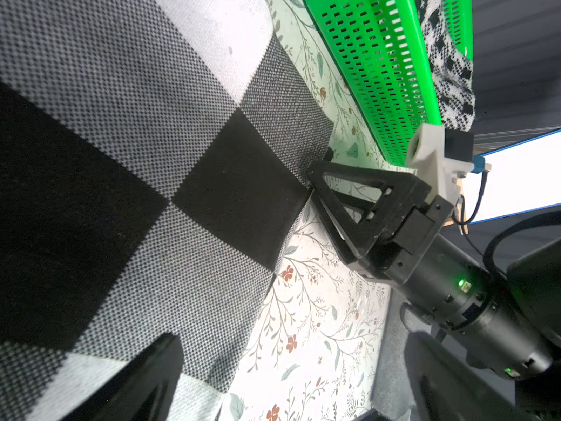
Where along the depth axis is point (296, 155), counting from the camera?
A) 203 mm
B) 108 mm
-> A
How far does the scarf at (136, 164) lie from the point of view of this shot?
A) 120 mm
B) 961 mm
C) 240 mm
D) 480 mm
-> A
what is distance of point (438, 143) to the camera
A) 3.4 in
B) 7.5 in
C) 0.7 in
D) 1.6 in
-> B
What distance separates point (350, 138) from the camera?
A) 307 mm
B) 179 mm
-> A
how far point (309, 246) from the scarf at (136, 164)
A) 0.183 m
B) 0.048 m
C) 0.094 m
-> A
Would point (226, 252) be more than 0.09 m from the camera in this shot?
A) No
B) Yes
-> B
